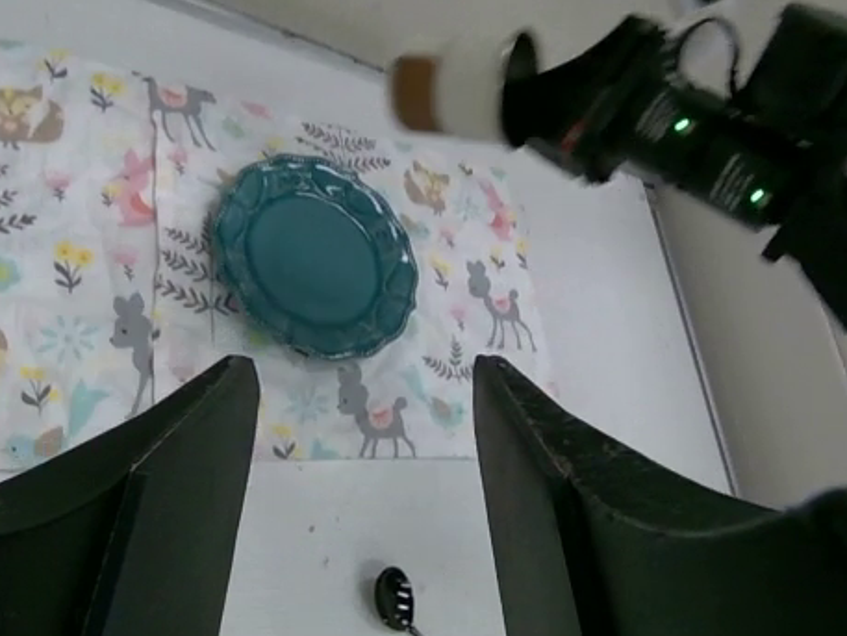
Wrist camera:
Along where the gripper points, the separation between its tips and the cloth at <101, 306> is 25.0cm.
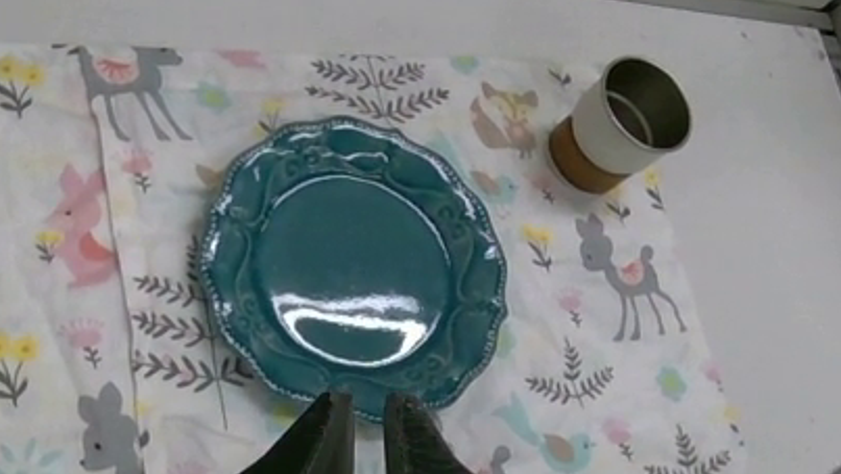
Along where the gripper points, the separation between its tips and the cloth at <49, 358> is 18.2cm.
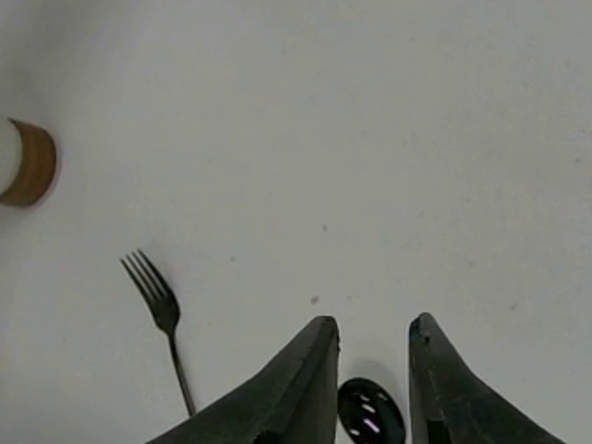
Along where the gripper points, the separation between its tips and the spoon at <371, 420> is 9.5cm.
